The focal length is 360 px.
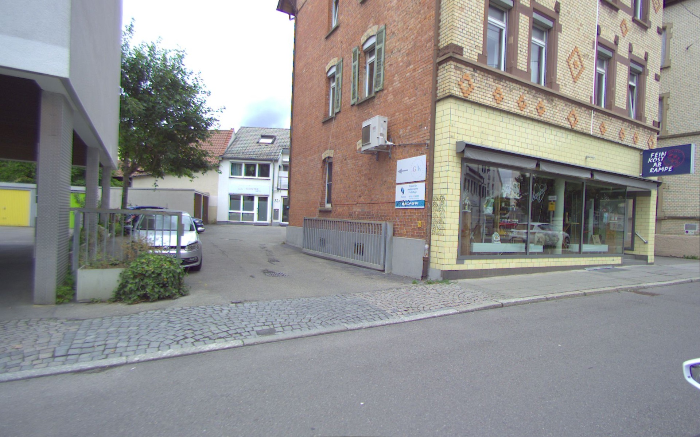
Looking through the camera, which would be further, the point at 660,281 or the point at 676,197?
the point at 676,197

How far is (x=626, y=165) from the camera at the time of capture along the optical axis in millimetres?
12191

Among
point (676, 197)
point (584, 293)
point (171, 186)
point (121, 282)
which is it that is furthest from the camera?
point (171, 186)

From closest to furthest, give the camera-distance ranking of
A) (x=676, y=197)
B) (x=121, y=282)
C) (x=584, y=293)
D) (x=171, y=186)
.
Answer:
1. (x=121, y=282)
2. (x=584, y=293)
3. (x=676, y=197)
4. (x=171, y=186)

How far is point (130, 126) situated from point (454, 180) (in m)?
16.0

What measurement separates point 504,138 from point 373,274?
15.3 feet

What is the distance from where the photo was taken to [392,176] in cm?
978

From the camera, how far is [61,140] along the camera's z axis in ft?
19.1

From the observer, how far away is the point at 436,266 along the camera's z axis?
8.17 metres

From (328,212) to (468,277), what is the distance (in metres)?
6.31

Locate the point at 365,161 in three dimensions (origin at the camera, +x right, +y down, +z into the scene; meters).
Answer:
(0.40, -1.76, 11.08)

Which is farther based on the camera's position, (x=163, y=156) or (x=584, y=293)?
(x=163, y=156)

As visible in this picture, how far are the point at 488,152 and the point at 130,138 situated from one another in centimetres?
1680

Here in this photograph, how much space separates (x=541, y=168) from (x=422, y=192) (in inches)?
147

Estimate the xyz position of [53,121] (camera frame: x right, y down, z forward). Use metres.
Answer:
(-4.56, -1.46, 5.46)

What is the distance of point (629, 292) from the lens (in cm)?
755

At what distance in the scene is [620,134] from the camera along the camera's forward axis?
12027 mm

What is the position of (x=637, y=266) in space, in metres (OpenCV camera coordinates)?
(9.02, 1.37, 11.36)

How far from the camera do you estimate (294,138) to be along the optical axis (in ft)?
54.3

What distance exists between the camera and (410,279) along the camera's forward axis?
25.9 feet

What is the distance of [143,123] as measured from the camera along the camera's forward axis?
1827 cm

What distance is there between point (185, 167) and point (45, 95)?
14.7 metres

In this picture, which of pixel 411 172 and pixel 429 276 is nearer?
pixel 429 276
